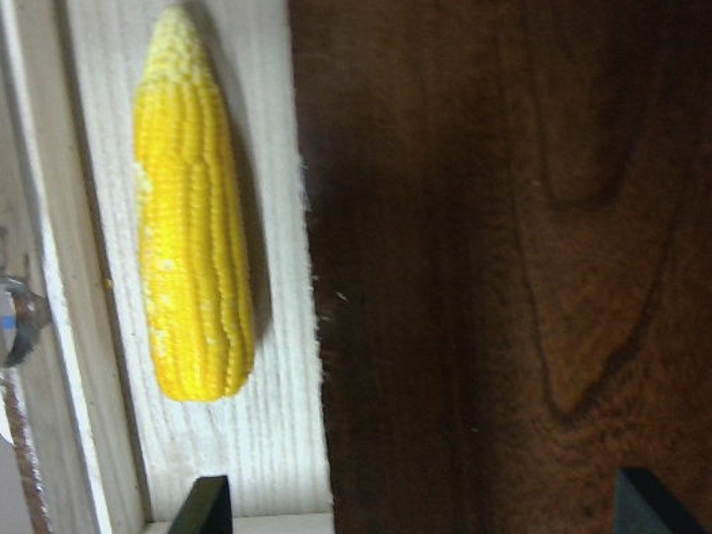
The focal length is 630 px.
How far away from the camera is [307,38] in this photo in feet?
0.720

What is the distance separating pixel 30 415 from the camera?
29.9cm

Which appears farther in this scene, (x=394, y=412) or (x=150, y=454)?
(x=150, y=454)

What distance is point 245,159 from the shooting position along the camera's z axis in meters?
0.313

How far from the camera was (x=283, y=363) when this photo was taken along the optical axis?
34.5 centimetres

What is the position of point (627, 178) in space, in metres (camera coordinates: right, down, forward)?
(0.099, -0.032, 0.229)

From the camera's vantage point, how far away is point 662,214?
0.232m

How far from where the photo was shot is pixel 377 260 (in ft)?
0.779

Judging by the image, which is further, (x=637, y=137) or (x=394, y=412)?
(x=394, y=412)

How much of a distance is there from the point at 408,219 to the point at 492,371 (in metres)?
0.070

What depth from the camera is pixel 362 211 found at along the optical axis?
23.3 centimetres

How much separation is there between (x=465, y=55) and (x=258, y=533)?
28.5 cm

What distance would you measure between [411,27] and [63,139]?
7.27 inches

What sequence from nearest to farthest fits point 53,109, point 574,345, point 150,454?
point 574,345 → point 53,109 → point 150,454

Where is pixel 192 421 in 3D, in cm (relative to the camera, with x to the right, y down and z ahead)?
(-9.3, 8.8, 36.1)

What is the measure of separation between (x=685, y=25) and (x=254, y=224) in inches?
8.15

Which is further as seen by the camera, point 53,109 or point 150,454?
point 150,454

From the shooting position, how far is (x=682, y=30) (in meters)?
0.216

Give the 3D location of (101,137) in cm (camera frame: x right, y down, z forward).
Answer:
(-12.6, -6.4, 31.5)

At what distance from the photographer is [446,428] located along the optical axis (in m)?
0.254

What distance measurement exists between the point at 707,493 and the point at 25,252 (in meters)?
0.314

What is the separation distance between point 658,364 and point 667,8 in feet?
0.434

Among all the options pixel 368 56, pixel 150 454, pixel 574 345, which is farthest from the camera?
pixel 150 454
